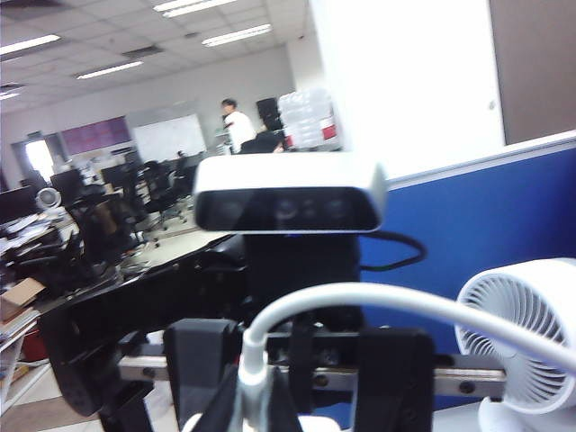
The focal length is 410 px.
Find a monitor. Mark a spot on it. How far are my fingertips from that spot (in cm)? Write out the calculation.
Where the fingertips would meet: pixel (254, 374), depth ≈ 9.6 cm
Monitor: pixel (16, 202), depth ≈ 383.8 cm
Ahead = object depth - fingertip depth = 383.8 - 9.6 = 374.2 cm
Right of the fingertips ≈ -257.3 cm
Down from the fingertips ≈ -15.5 cm
Distance = √(ahead² + right² + down²) = √(374.2² + (-257.3)² + (-15.5)²) = 454.4 cm
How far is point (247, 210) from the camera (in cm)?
15.7
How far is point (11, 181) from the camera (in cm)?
553.3
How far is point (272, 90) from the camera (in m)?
5.717
